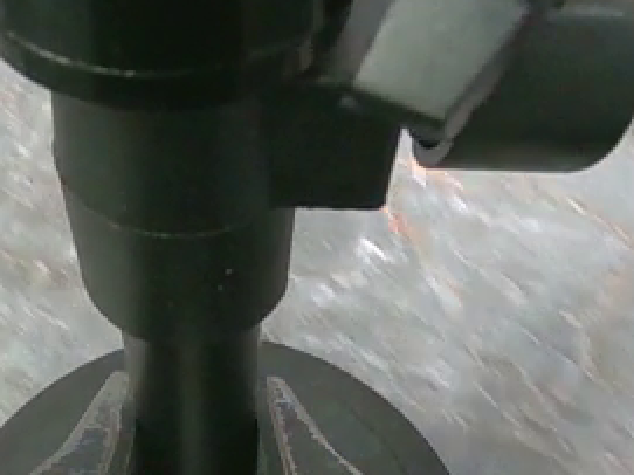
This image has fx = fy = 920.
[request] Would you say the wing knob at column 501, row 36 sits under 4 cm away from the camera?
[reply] No.
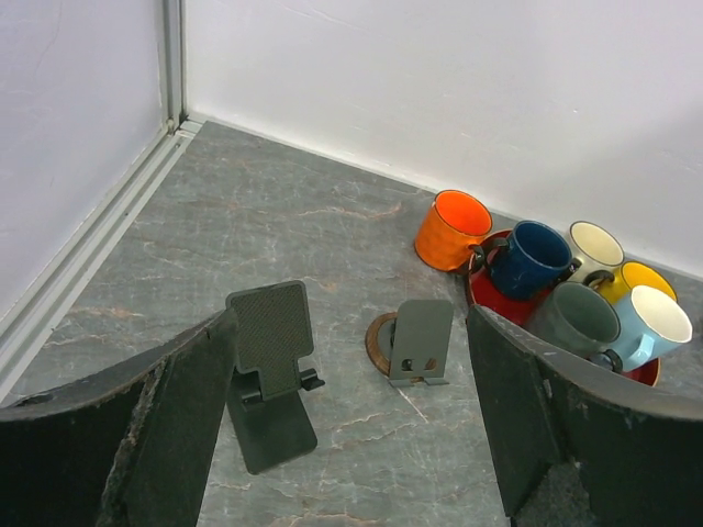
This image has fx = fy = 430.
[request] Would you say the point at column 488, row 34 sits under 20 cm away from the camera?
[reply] No.
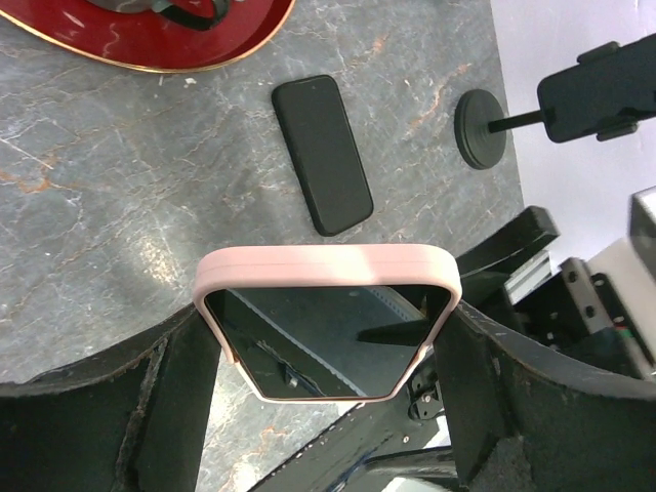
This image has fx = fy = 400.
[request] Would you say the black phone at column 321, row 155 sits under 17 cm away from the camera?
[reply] No.
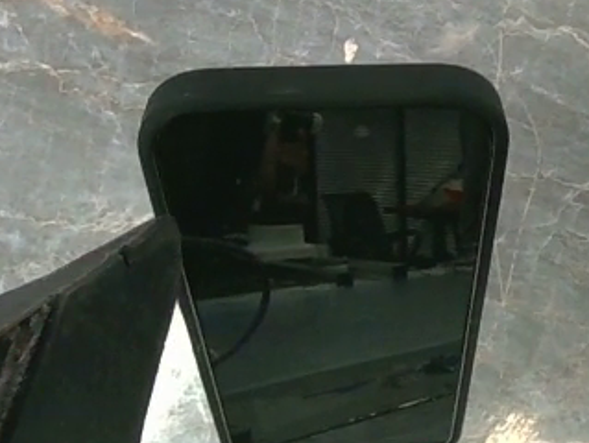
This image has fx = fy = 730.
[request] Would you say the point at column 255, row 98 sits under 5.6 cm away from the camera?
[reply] No.
